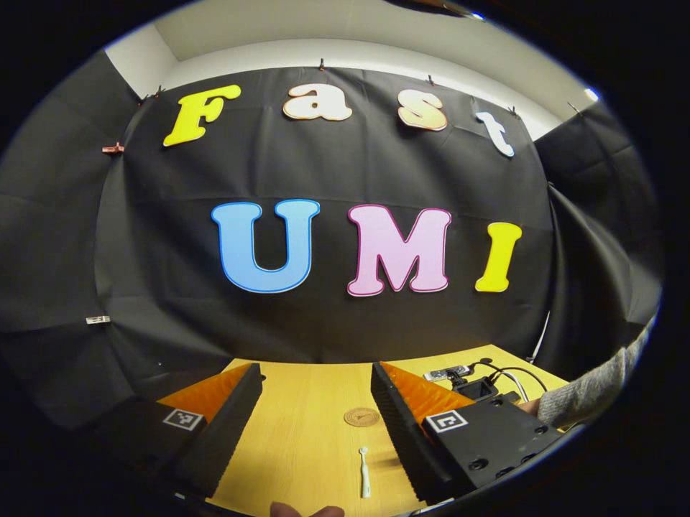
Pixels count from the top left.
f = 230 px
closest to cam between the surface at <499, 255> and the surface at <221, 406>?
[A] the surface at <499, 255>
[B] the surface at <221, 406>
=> [B] the surface at <221, 406>
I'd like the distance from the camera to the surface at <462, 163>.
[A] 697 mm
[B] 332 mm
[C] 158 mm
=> [A] 697 mm
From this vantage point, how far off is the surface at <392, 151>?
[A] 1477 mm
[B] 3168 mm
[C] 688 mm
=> [C] 688 mm
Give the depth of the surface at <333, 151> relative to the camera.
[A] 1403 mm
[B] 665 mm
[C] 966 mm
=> [B] 665 mm
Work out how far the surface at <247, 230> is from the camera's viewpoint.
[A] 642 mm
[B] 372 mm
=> [A] 642 mm
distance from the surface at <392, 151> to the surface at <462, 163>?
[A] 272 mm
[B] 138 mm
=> [A] 272 mm
